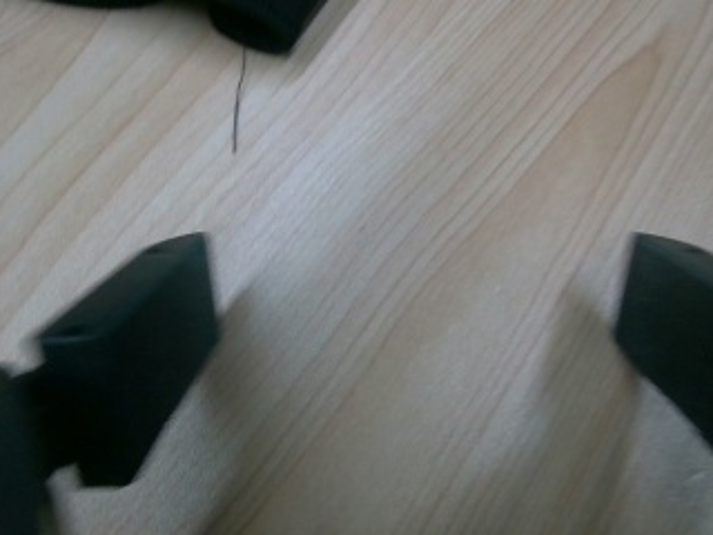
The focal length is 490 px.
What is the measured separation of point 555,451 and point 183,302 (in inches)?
2.89

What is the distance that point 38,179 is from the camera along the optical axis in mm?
117

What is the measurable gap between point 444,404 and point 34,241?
9.6cm

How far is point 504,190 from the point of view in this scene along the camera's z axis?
0.111 metres

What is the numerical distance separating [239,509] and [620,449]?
7.3 centimetres

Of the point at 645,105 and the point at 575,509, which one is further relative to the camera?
the point at 645,105

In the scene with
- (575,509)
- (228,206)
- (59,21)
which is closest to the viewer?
(575,509)

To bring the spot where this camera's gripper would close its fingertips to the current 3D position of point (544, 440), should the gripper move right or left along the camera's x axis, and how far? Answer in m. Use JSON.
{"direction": "right", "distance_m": 0.025}

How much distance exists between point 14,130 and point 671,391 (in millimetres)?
153

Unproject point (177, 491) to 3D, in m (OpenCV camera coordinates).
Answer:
(-0.033, 0.042, 0.092)

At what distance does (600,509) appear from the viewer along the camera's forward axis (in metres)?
0.087

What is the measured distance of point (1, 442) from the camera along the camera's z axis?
0.173 feet

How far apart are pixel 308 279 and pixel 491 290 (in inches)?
1.55

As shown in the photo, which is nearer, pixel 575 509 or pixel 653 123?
pixel 575 509

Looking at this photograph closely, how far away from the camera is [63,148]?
0.120m

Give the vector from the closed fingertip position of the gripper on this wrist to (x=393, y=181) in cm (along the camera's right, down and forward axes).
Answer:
(-0.3, -1.5, 0.6)

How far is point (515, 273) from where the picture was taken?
0.104 meters

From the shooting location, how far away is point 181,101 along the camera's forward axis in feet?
0.406

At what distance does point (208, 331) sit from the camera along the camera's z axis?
0.292ft

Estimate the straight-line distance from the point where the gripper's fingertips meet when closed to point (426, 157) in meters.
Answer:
0.024

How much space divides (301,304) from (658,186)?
8.7 cm

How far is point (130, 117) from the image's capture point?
4.83 inches

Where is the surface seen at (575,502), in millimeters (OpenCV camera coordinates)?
(41, 44, 87)

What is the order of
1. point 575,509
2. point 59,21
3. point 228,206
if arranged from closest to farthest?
point 575,509 < point 228,206 < point 59,21

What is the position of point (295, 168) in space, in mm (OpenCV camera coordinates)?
(-14, -23, 115)

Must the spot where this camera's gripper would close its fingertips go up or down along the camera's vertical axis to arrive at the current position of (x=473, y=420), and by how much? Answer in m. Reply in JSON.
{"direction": "down", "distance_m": 0.035}

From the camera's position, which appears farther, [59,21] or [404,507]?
[59,21]
